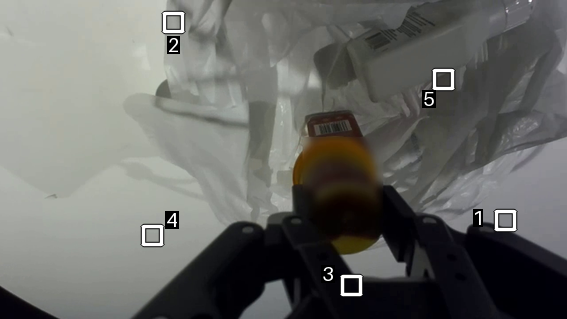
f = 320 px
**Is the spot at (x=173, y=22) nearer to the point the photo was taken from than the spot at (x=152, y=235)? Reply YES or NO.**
YES

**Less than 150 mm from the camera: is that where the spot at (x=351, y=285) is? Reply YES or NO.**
YES

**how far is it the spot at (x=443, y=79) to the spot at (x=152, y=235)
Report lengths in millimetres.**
363

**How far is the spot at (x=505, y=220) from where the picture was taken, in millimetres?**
406

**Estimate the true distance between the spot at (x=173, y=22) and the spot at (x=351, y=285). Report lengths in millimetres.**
241

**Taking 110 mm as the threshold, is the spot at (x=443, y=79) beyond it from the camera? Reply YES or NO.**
YES

